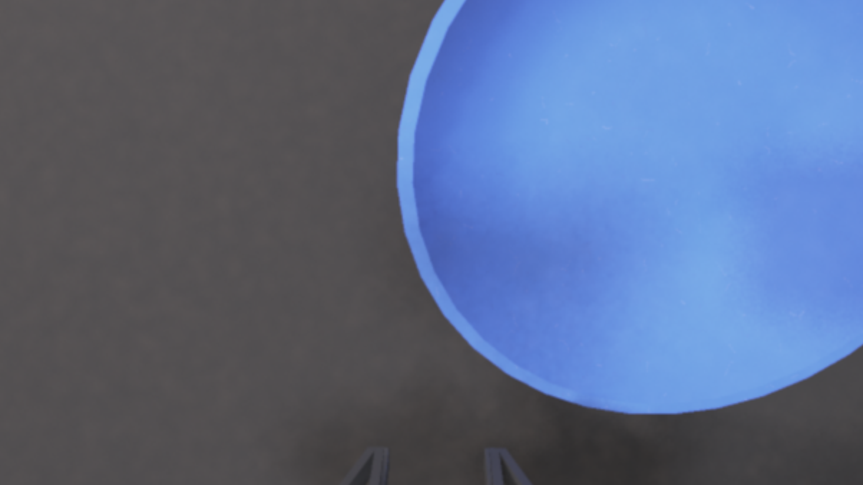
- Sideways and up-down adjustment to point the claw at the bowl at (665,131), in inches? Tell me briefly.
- 2.2 inches right and 1.6 inches up, roughly.
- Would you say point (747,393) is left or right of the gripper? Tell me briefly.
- For point (747,393), it's right.
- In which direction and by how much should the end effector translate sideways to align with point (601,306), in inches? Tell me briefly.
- Roughly 1.6 inches right.
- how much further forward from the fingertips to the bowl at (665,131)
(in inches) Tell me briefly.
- I'd say 2.5 inches.
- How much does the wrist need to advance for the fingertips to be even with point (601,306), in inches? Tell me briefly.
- About 2.3 inches along the axis.
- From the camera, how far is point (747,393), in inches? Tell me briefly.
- Point (747,393) sits about 5.9 inches away.
